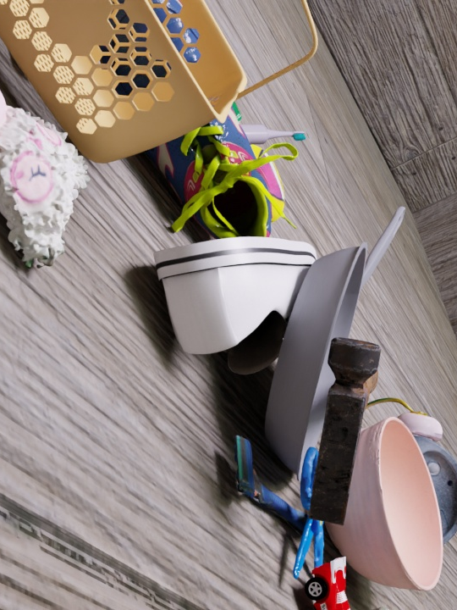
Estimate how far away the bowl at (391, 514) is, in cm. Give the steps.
Opposite edges: (392, 416), (392, 587)
Real size ≈ 15.4 cm
Size in the image = 587 - 416 = 171 px
Focal length ≈ 780 px
Distance from the camera = focal length * real size / size in the image = 780 * 15.4 / 171 = 70.2 cm
